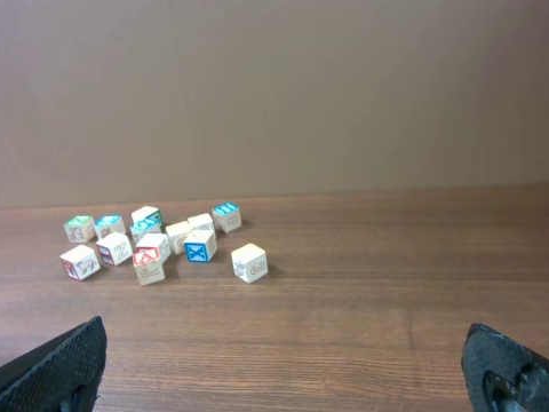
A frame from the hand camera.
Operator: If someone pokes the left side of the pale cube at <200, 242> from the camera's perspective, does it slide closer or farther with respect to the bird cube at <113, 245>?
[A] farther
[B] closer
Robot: A
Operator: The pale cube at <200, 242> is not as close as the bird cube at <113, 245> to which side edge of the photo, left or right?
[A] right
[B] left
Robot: B
